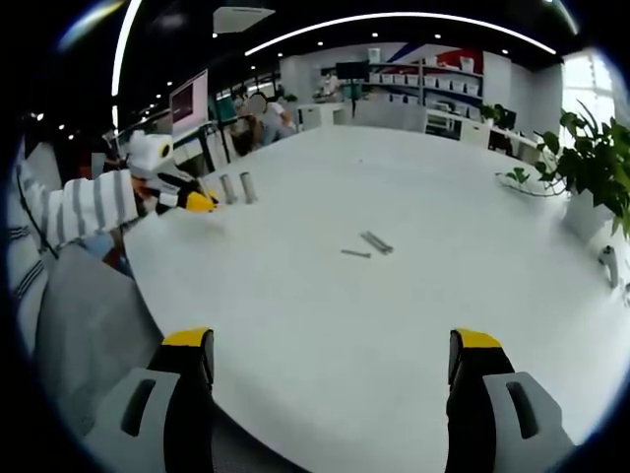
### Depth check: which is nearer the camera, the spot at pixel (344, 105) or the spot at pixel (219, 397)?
the spot at pixel (219, 397)

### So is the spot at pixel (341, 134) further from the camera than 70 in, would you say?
no

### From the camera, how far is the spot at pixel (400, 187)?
16.0 in

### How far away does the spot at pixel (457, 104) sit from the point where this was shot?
125.4 in

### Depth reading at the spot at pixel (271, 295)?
9.1 in

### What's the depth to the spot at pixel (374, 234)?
11.8 in

